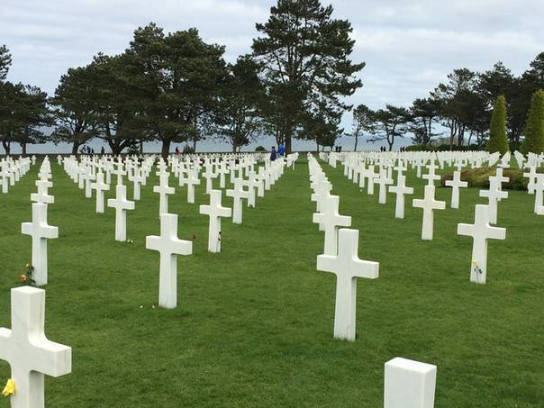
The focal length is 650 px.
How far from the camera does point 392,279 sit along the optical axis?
7709 millimetres

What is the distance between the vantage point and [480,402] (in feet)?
13.7

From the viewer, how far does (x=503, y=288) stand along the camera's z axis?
7264 mm

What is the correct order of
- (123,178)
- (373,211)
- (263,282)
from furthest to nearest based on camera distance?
(123,178)
(373,211)
(263,282)

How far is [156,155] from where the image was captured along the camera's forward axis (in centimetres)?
4443

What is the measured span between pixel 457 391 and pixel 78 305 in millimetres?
3880

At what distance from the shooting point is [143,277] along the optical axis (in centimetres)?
773

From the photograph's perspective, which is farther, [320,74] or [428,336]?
[320,74]

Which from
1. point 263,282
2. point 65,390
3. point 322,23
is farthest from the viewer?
point 322,23

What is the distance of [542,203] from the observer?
584 inches

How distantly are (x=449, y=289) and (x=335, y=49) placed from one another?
40.1 metres

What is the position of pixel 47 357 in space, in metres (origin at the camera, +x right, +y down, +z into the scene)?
(-1.05, 0.71, 3.05)

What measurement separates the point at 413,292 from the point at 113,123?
140ft

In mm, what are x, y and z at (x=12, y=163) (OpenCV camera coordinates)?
(-10522, -1642, 26679)

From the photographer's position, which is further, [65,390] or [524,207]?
[524,207]

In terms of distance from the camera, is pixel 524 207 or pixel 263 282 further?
pixel 524 207

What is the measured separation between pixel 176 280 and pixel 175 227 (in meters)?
0.89

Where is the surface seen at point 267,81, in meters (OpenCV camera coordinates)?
(-0.28, -9.02, 48.04)

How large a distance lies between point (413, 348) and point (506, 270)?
136 inches

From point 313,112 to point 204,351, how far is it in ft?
143

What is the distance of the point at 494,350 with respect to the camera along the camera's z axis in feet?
17.0

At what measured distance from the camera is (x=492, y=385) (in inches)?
176

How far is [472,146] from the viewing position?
64.9 m
